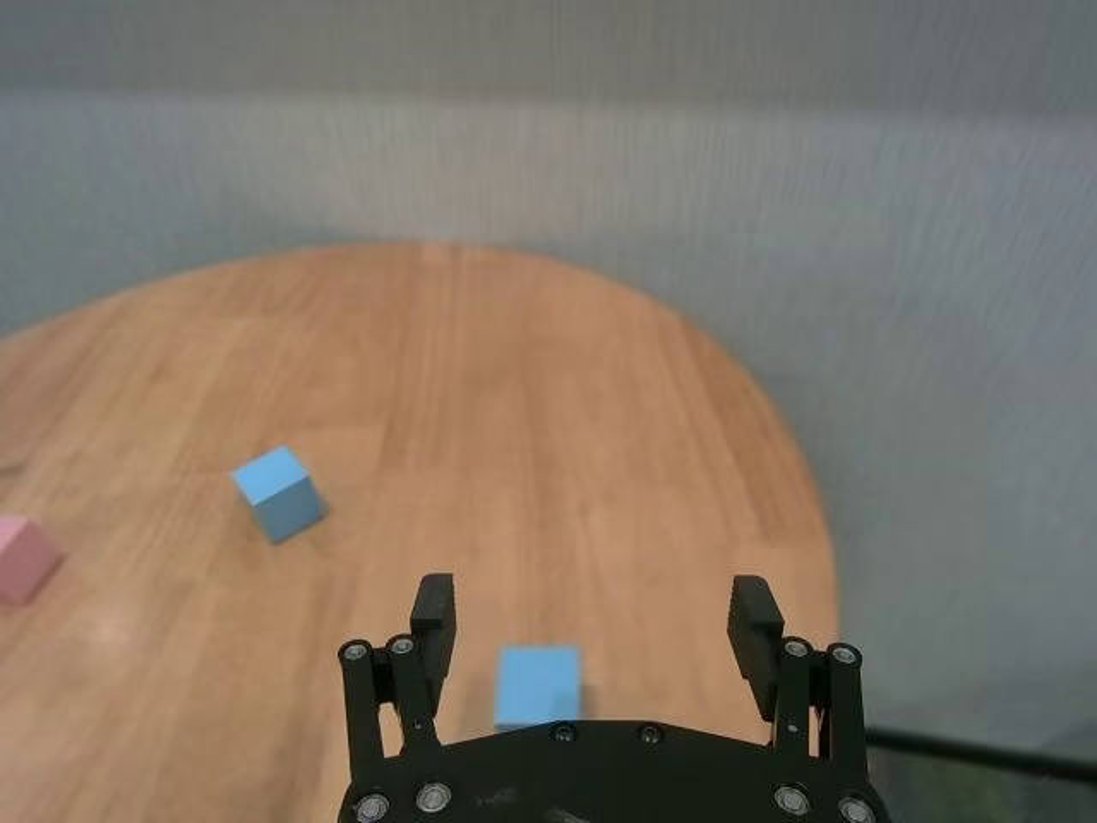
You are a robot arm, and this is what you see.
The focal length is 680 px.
Prompt: The light blue block seen at (276, 487) width? A rough figure will do.
Response: 30 millimeters

Prompt: The light blue block seen at (276, 487) — depth? A rough figure will do.
Response: 329 millimeters

Prompt: Need to know how long the light blue block seen at (276, 487) is before moving on. A rough figure will do.
Response: 42 millimeters

